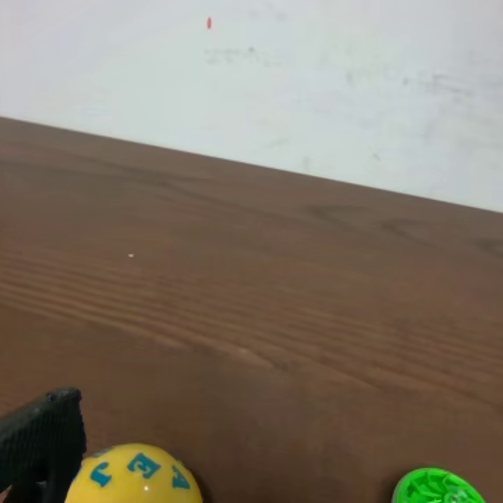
> Would moving the gripper 0.07 meters in its pointing direction leave it still before the yellow lettered ball?
nope
> Which side of the fingers is the yellow lettered ball on, and how far over?
left 0.063 meters
> Based on the wrist camera, what up or down move of the end effector aligns it with the yellow lettered ball?
down 0.084 meters
